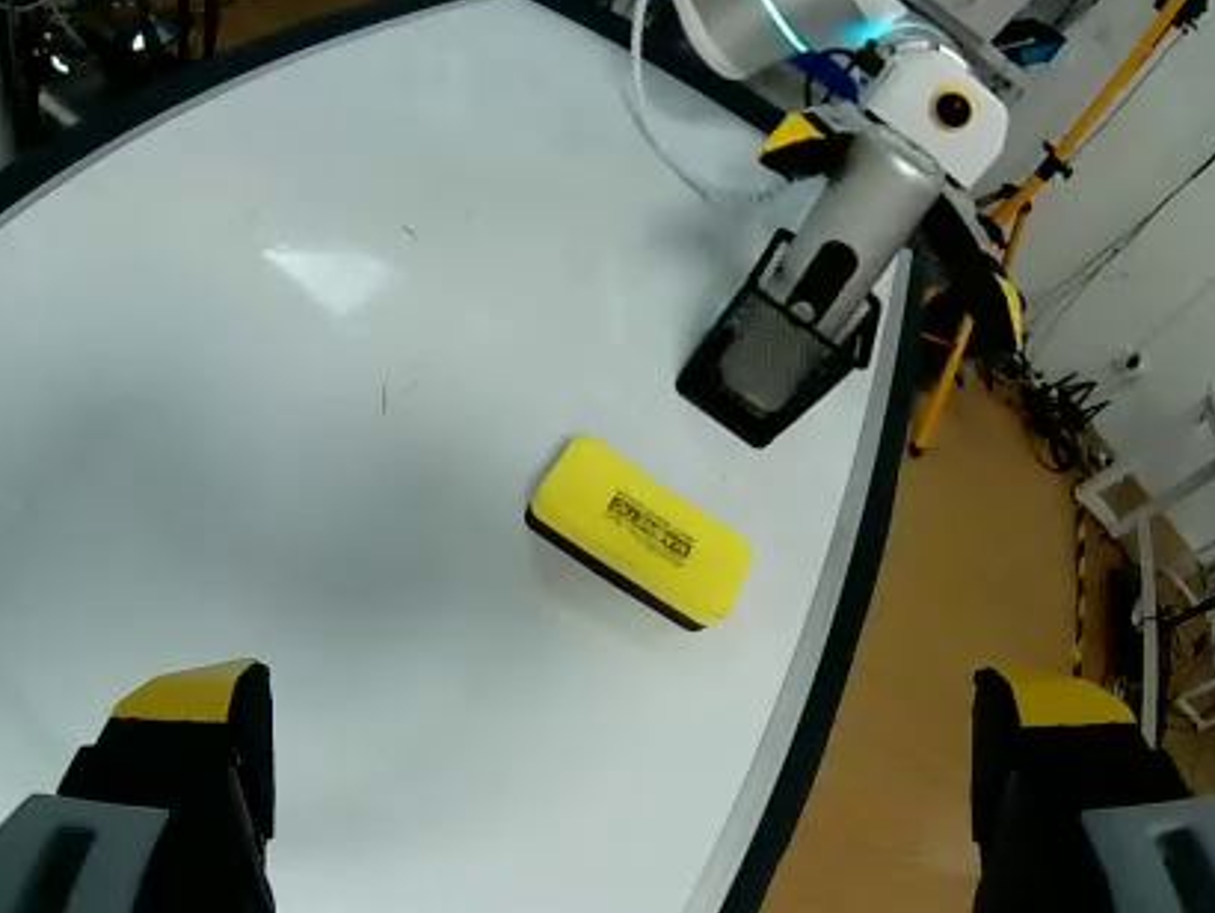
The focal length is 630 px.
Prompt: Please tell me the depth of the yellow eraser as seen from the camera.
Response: about 0.293 m

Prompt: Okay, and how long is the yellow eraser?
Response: about 0.109 m

